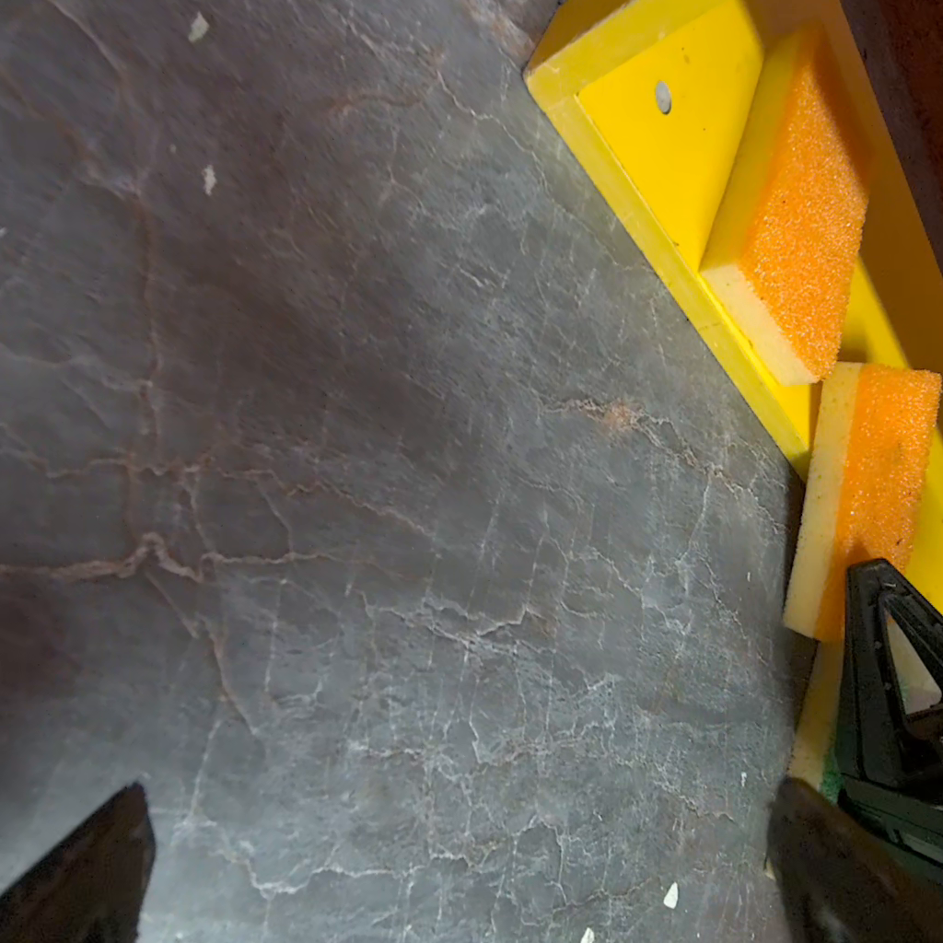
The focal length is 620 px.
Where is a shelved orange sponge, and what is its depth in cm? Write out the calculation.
Position in the image: (784, 239)
Edge pixels: (759, 355), (825, 39)
Apparent span = √((825 − 759)² + (355 − 39)²) = 323 px
Actual span ≈ 12.4 cm
Distance = focal length × actual span ÷ apparent span = 620 × 12.4 ÷ 323 = 23.8 cm
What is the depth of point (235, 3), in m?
0.135
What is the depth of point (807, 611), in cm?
28.1
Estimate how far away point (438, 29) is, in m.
0.169
